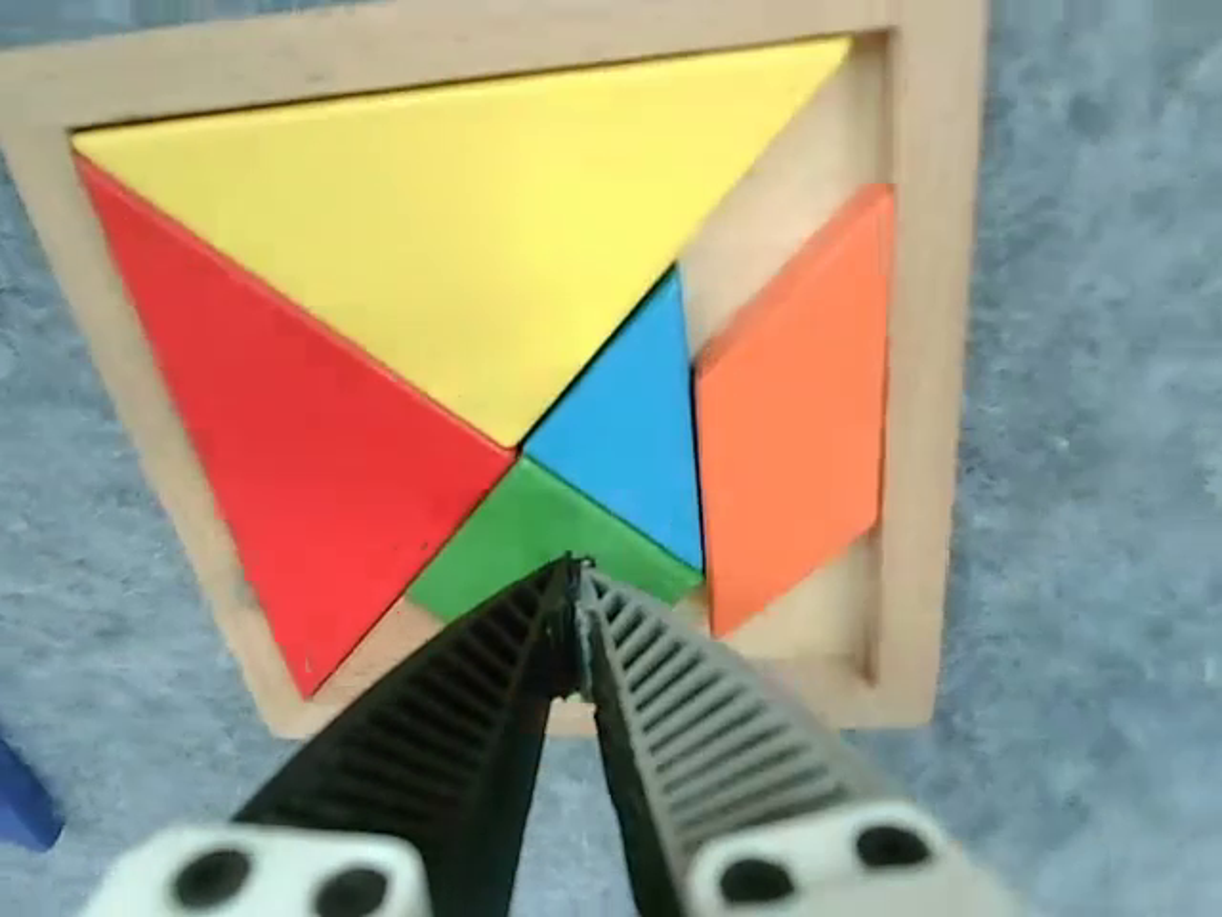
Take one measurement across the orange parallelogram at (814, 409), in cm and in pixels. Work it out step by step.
Real span ≈ 2.6 cm
Opposite edges: (695, 404), (884, 412)
Apparent span = √((884 - 695)² + (412 - 404)²) = 189 px
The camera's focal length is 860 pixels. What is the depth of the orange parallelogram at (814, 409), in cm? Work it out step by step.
Depth = focal length × real span / apparent span = 860 × 2.6 / 189 = 11.8 cm
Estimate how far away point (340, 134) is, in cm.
10.5
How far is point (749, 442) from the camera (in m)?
0.123
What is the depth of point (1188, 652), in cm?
14.7
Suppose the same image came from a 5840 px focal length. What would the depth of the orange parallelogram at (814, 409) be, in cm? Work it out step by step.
Depth = focal length × real span / apparent span = 5840 × 2.6 / 189 = 80.3 cm
